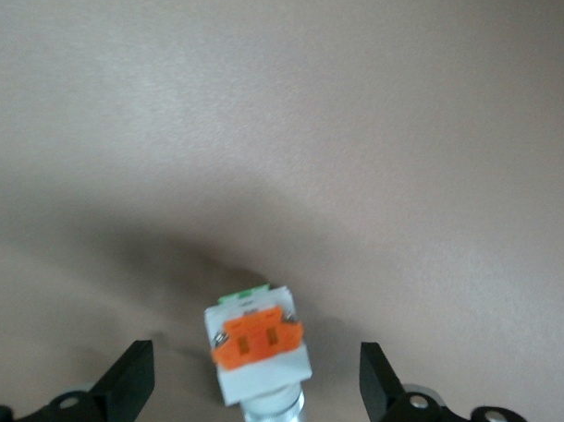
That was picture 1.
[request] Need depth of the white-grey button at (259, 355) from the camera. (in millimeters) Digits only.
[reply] 144
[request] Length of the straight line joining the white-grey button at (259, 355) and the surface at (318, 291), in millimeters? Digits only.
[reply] 47
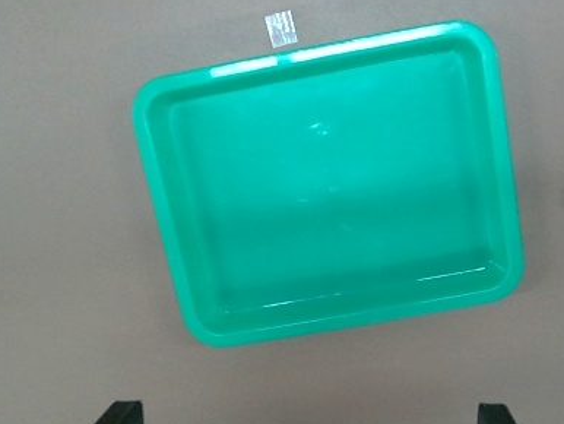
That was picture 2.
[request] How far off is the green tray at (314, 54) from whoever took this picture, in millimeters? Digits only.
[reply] 506
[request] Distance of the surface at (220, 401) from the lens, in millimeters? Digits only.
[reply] 624
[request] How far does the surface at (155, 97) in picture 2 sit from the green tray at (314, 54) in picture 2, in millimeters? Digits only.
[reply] 149
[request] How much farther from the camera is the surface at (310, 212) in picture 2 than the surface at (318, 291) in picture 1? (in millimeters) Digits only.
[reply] 383
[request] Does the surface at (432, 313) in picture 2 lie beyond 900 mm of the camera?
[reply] no
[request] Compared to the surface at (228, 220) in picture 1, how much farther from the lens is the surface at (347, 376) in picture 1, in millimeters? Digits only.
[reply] 25
